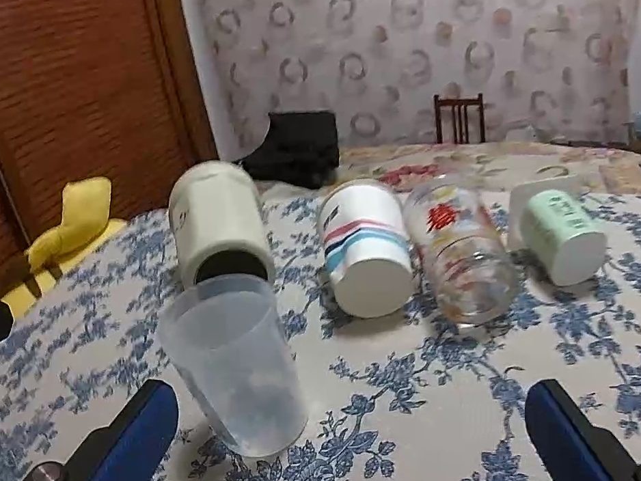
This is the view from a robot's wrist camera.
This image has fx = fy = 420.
Question: In a mirrored copy of the camera image, which side of the mint green cup located at (563, 231) would the white striped cup located at (365, 248) appear on: right or left?
Answer: Right.

Question: Would cropping away the left half of this picture keep the cream tumbler located at (221, 227) in view?
Answer: No.

Question: Listing the cream tumbler located at (221, 227) and the white striped cup located at (365, 248) by position from left to right, someone accidentally reversed the order. Which ended up first, the cream tumbler located at (221, 227) or the white striped cup located at (365, 248)?
Answer: The white striped cup.

